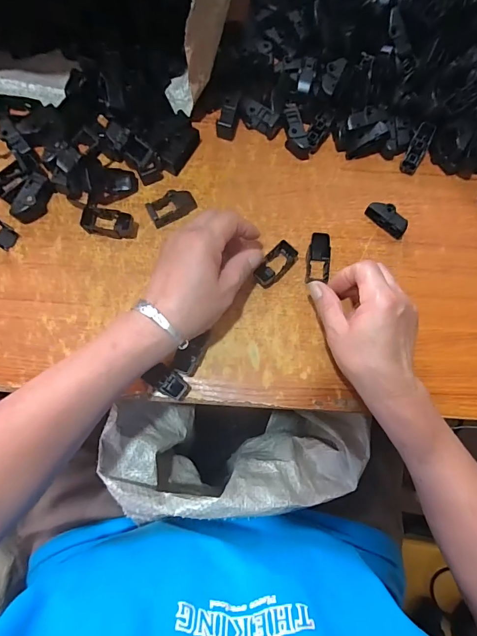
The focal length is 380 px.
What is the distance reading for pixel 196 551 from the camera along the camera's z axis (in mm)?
289

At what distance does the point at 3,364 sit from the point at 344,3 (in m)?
0.51

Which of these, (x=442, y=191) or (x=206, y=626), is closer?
(x=206, y=626)

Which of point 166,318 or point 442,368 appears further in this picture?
point 442,368

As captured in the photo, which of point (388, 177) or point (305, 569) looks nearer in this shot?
point (305, 569)

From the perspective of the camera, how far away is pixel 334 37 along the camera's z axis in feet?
1.41

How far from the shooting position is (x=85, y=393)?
0.28 meters

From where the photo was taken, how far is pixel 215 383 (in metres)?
0.37

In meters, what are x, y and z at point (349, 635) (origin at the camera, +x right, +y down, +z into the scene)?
(0.070, 0.200, 0.220)

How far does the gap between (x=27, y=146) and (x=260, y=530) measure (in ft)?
1.49

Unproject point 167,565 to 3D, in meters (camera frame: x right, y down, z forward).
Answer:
(-0.052, 0.182, 0.268)

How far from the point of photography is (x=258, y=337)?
38.4 centimetres

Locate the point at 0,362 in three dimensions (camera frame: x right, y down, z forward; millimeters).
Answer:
(-228, 44, 377)

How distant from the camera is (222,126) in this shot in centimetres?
42.1

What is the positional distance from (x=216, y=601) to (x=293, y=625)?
0.06 metres

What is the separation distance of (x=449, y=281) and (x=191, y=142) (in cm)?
31.2

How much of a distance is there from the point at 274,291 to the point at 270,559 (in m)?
0.24

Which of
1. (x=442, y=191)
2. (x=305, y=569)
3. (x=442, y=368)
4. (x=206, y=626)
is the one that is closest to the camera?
(x=206, y=626)

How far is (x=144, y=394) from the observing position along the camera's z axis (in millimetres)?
372

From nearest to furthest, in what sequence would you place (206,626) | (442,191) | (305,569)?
(206,626), (305,569), (442,191)

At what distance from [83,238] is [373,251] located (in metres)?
0.30

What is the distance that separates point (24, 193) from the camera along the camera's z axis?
15.49 inches

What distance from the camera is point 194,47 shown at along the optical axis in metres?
0.36
